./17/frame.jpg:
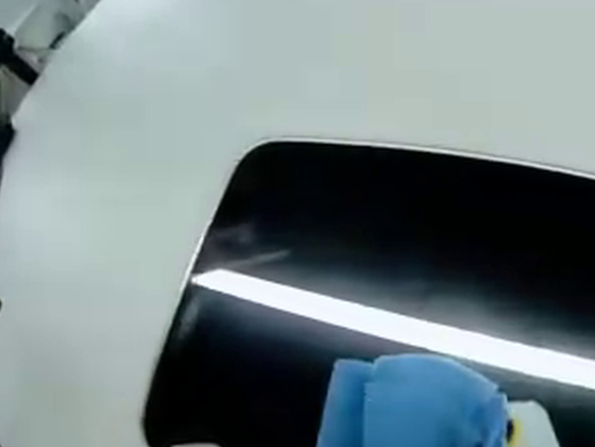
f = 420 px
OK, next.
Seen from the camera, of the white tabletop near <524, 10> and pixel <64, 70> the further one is pixel <64, 70>.
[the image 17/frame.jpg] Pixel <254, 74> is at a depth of 26 centimetres.
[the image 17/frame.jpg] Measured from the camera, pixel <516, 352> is 12 centimetres away.
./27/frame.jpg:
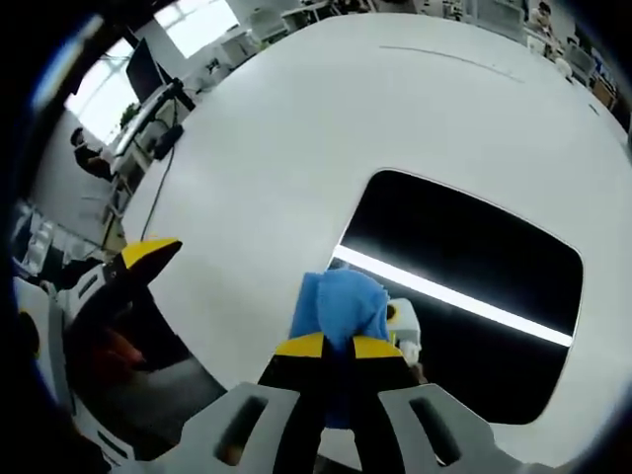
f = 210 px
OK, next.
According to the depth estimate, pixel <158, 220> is 25 centimetres from the camera.
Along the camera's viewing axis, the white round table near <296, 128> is 22 centimetres out.
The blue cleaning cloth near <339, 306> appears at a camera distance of 11 centimetres.
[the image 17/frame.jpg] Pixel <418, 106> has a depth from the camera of 19 centimetres.
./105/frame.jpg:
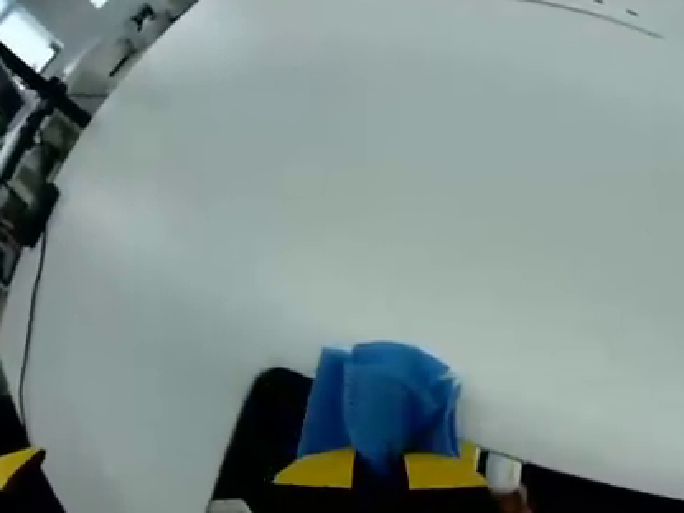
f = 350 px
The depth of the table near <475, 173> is 16 centimetres.
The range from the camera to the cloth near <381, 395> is 10 centimetres.
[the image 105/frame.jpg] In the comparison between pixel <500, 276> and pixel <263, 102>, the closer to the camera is pixel <500, 276>.
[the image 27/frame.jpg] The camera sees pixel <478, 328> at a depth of 10 centimetres.
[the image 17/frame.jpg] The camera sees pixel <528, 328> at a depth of 12 centimetres.
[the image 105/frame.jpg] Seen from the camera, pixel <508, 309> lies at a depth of 13 centimetres.
